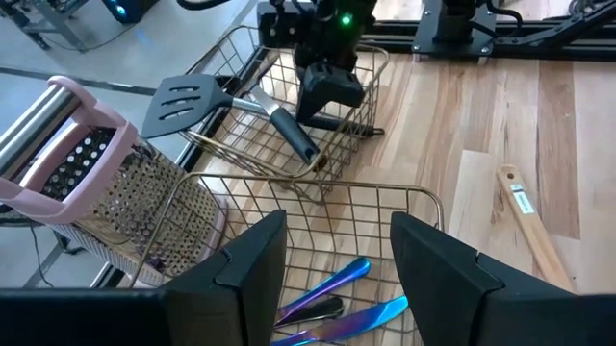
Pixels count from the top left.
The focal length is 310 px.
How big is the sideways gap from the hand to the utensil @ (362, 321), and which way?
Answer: Right: 47 millimeters.
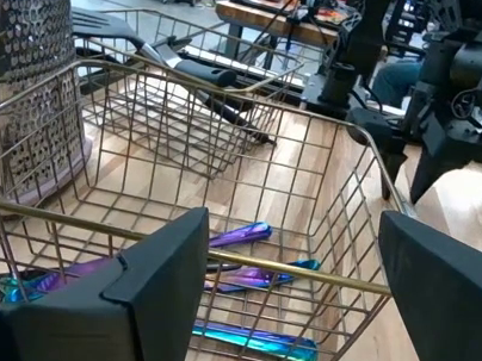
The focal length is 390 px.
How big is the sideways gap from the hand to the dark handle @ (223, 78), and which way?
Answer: Left: 49 millimeters.
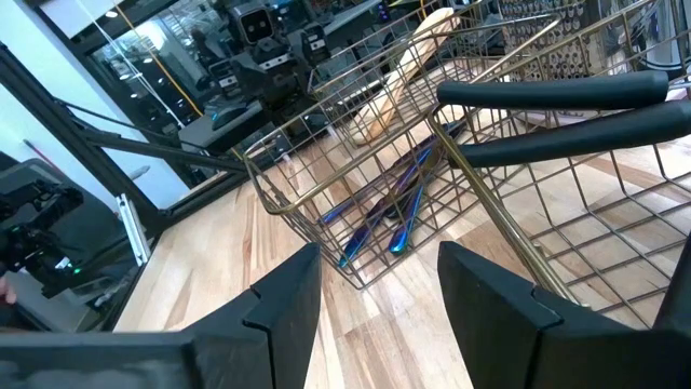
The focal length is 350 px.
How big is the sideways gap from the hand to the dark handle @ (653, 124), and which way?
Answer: Right: 136 millimeters.
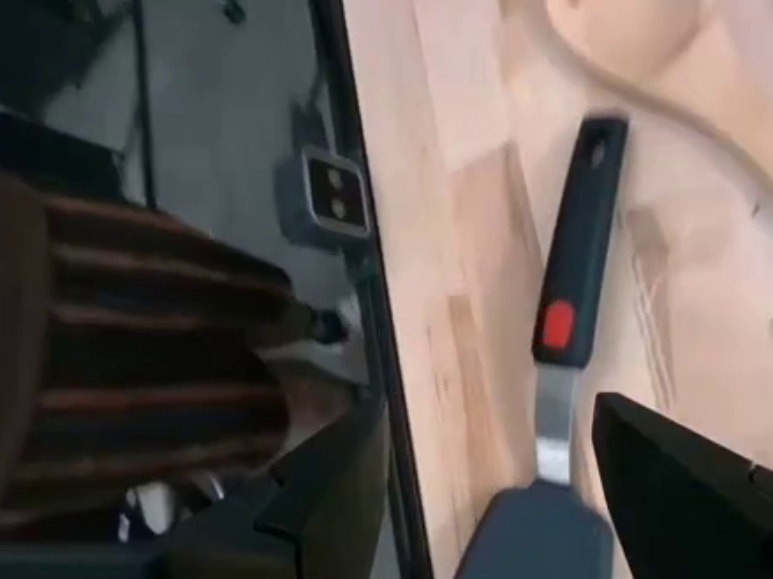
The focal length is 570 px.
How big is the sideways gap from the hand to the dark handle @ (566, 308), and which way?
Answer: Right: 40 millimeters.
